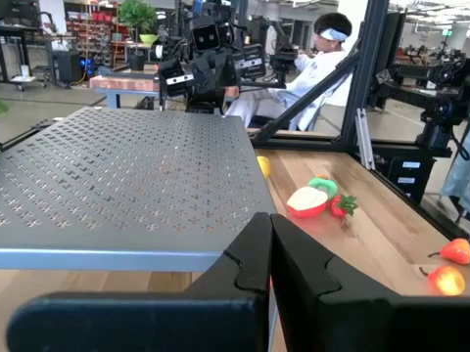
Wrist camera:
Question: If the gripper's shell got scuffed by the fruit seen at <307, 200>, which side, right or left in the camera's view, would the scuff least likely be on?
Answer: left

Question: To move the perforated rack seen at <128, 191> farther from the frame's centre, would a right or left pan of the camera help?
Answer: right

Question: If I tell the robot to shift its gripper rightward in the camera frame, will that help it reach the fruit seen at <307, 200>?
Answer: yes

